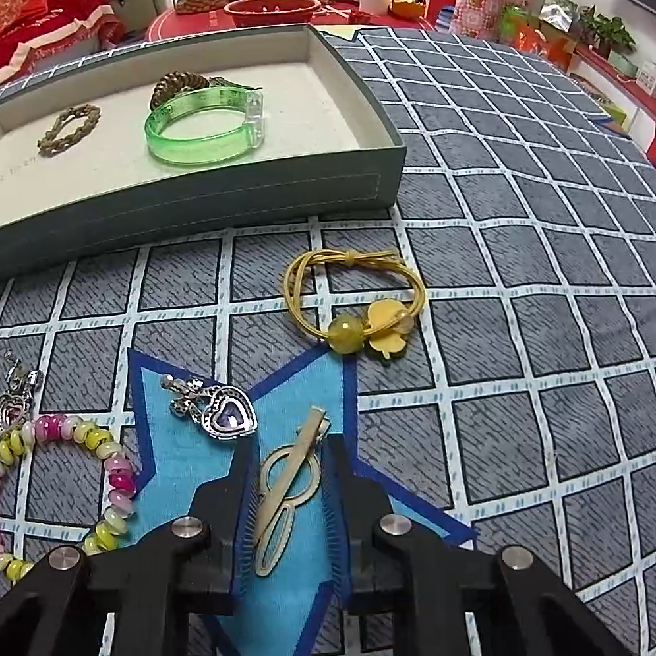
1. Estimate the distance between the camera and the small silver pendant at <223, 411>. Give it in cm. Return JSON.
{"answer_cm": 13.4}
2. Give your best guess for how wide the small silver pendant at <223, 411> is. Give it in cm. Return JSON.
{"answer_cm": 1.6}
